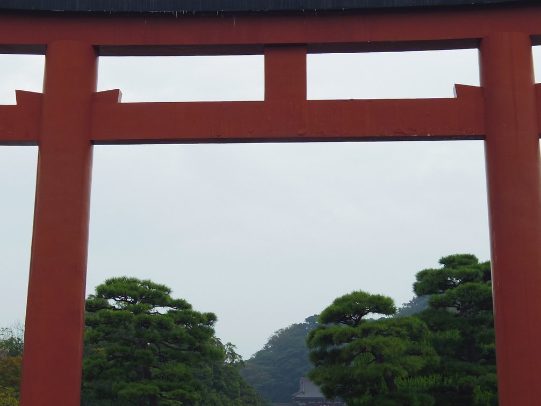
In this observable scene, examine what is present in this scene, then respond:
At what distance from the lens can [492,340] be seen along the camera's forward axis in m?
26.1

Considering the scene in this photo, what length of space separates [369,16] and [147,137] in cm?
362

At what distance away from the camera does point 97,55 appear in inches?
454

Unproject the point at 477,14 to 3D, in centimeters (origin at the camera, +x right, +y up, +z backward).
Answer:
(296, 268, -1116)

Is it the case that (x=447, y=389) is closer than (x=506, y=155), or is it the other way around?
(x=506, y=155)

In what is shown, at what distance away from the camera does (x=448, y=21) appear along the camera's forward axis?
11.2 m

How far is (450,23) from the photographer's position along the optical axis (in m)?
11.2

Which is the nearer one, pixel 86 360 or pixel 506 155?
pixel 506 155

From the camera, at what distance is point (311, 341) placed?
2386cm

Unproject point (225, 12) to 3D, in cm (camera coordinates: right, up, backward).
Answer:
(-65, 274, -1119)

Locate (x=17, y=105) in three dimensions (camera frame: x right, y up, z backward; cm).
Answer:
(-362, 140, -1110)

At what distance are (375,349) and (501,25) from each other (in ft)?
45.9

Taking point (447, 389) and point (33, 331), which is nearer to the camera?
point (33, 331)

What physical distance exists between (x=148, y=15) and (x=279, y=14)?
1.91m

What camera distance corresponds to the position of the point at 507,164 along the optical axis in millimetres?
10525

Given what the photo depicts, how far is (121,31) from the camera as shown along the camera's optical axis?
37.2ft

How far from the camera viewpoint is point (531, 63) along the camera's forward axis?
10971 mm

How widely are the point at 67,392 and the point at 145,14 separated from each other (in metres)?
5.44

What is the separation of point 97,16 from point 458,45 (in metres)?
5.27

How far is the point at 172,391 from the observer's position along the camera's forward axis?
89.6ft

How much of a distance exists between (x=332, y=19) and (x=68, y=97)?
12.9ft
